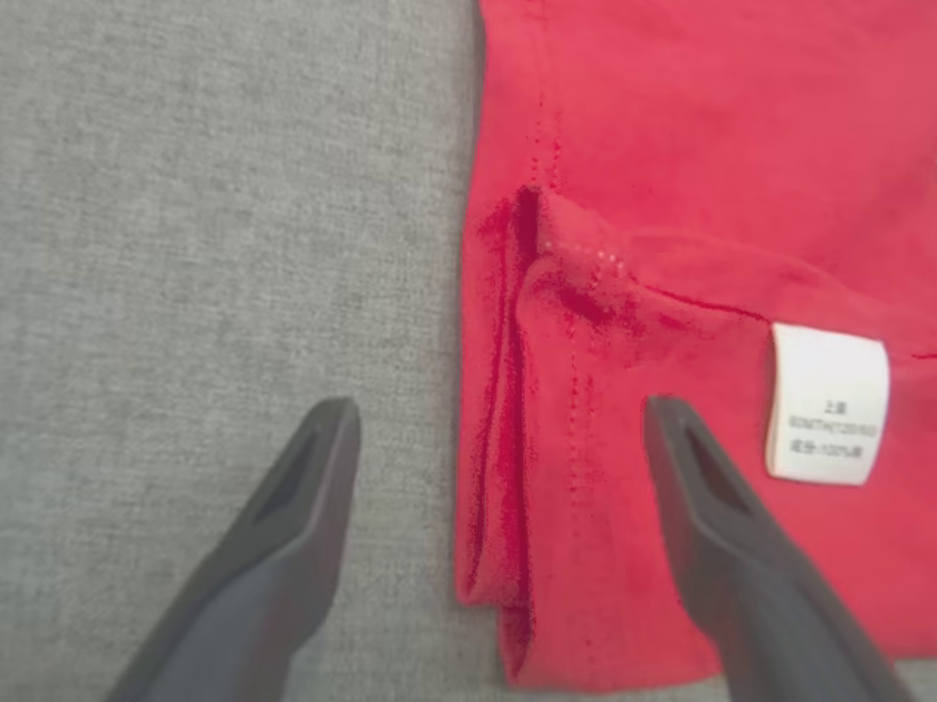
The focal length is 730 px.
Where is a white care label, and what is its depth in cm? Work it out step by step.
Position in the image: (828, 402)
Endpoints: (824, 484), (833, 332)
Span in pixels = sqrt((833 - 824)^2 + (484 - 332)^2) = 152 px
Actual span ≈ 3.1 cm
Distance from the camera = focal length * actual span / span in pixels = 730 * 3.1 / 152 = 14.9 cm
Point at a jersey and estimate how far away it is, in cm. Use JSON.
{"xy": [751, 175], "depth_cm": 17.4}
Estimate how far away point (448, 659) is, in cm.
11.4
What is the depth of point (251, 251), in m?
0.122
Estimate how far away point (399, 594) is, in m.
0.115
